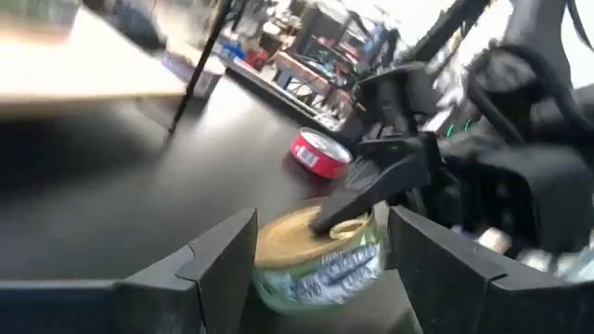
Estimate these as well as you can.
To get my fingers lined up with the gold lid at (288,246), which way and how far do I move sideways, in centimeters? left: 1.6 centimeters
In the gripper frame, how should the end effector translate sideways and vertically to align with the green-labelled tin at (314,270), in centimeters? left: 0.3 centimeters; down: 4.4 centimeters
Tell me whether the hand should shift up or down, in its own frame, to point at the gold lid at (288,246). down
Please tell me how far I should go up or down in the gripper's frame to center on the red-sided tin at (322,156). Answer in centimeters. down: 6.6 centimeters
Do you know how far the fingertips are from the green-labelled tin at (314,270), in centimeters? 5.2 centimeters
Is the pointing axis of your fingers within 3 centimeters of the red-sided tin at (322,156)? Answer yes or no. no
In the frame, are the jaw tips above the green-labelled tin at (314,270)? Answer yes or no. yes
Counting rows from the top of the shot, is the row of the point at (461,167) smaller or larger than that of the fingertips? smaller
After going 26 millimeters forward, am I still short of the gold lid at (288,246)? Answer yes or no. yes
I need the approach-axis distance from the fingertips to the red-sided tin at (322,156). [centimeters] 29.1 centimeters
